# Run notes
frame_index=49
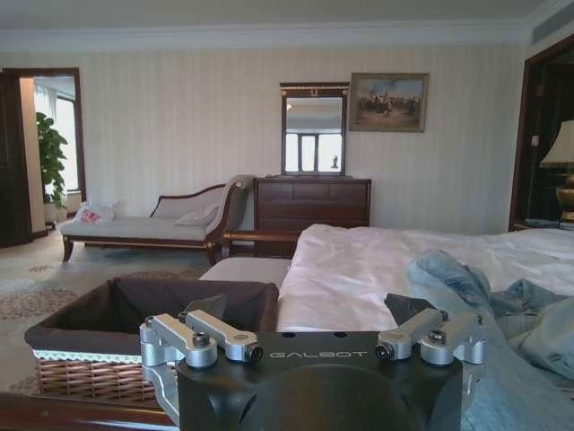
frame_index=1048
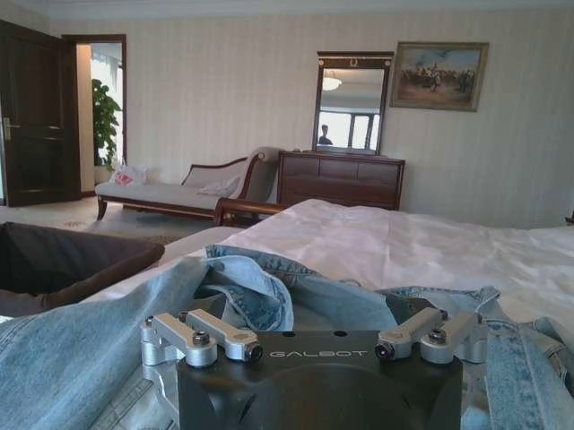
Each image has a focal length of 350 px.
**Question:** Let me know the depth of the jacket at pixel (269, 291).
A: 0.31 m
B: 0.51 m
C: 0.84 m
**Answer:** B

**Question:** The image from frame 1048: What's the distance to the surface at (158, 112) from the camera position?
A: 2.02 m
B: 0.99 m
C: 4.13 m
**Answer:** C

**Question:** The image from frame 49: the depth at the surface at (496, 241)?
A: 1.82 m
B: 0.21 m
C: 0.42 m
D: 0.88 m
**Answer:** A

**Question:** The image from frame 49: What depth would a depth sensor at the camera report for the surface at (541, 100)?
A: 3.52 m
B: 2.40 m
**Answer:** A

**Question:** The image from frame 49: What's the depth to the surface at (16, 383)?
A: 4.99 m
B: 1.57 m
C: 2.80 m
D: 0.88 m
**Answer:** B

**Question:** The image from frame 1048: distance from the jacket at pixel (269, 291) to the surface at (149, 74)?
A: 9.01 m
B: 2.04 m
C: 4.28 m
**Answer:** C

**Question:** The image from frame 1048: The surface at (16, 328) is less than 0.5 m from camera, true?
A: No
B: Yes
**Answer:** B

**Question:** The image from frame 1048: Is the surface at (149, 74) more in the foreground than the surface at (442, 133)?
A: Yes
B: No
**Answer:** B

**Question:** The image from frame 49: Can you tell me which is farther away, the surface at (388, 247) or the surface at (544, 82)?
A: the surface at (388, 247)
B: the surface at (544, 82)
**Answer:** B

